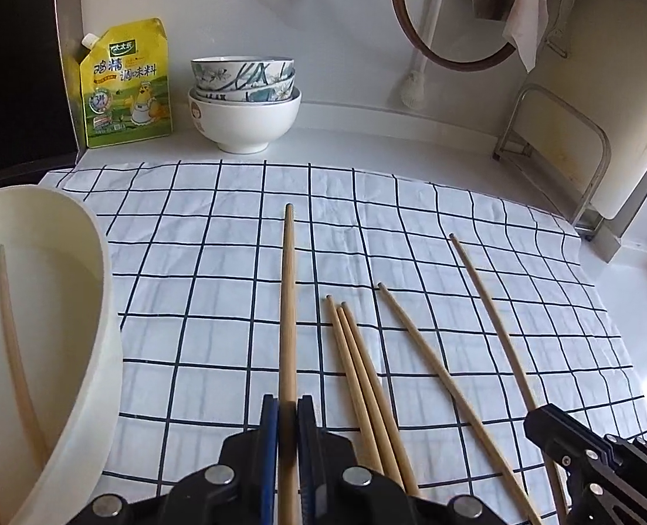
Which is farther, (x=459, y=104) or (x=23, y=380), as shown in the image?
(x=459, y=104)

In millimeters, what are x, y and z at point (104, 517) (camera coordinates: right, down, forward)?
(-44, 51, 49)

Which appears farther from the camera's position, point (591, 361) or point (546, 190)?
point (546, 190)

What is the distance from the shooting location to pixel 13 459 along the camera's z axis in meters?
0.12

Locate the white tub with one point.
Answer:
(94, 333)

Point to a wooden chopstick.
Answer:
(287, 297)

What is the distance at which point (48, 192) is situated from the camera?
19.8cm

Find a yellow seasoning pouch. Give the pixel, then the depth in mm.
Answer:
(126,87), 393 mm

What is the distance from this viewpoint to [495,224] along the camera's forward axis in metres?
0.40

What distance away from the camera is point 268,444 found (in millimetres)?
85

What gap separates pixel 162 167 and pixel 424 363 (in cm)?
32.6

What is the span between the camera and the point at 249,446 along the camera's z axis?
0.08 metres

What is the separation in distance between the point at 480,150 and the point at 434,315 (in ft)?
1.44

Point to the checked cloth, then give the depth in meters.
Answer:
(200,251), 0.288 meters

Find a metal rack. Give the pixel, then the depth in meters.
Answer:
(558,157), 0.449 meters

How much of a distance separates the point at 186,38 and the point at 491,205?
17.40 inches

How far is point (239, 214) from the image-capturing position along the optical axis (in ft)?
1.08

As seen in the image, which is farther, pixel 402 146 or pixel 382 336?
pixel 402 146

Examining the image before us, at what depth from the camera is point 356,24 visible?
426 mm

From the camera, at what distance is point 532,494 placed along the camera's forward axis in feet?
0.58

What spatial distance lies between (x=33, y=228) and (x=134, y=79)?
0.28 m

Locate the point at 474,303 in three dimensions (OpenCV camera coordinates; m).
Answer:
(0.136, 0.033, 0.300)
